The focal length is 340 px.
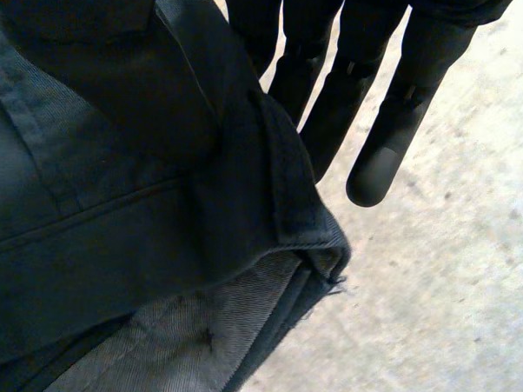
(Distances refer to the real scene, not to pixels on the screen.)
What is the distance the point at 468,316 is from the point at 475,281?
61 millimetres

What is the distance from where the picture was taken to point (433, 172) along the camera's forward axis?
609 millimetres

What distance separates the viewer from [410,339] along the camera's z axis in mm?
595

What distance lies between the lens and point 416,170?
616 millimetres

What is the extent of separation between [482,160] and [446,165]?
0.189ft

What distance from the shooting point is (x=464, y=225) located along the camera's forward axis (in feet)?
1.942

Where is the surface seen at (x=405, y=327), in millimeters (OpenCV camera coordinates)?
(252, 230, 598)

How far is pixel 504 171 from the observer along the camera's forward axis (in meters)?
0.586

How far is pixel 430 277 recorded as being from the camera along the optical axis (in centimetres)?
59.6

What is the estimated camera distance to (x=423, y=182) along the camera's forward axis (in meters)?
0.612

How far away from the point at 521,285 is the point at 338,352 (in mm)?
328

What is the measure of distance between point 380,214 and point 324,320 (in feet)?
0.721

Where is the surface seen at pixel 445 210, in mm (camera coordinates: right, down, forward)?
(325, 25, 600)

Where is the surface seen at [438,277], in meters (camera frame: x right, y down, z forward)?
(0.308, 0.142, 0.594)

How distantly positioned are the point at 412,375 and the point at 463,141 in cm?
42.1

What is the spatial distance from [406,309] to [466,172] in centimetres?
26.4

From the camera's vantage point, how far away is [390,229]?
61.7 cm

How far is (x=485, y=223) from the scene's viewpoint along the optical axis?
1.921 ft
